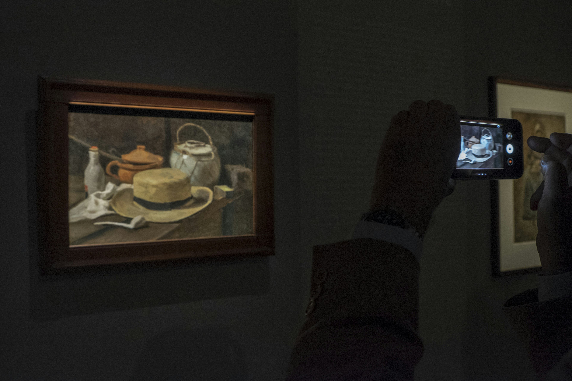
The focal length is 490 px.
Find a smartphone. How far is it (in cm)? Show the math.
Pixel: (489, 149)
Opposite edges: (457, 159), (522, 139)
Apparent size = sqrt((522 - 457)^2 + (159 - 139)^2) = 68 px
True size ≈ 8.2 cm
Depth = focal length * true size / apparent size = 490 * 8.2 / 68 = 59.1 cm
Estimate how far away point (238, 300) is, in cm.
78.4
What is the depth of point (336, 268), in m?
0.343
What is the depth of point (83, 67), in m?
0.689
